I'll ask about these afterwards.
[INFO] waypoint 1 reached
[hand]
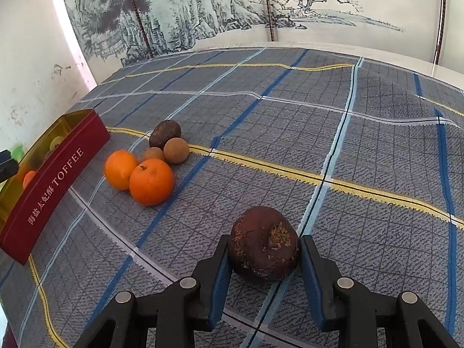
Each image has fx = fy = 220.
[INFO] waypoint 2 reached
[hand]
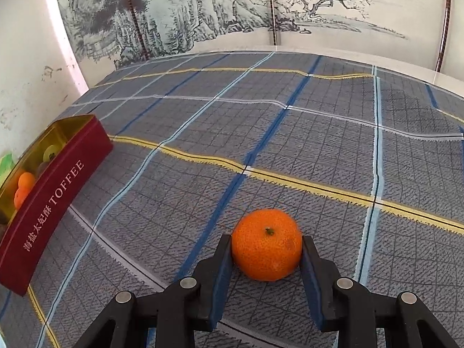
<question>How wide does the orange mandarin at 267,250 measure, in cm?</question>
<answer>3.5</answer>
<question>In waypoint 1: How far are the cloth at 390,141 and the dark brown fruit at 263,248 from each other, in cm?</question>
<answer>15.8</answer>
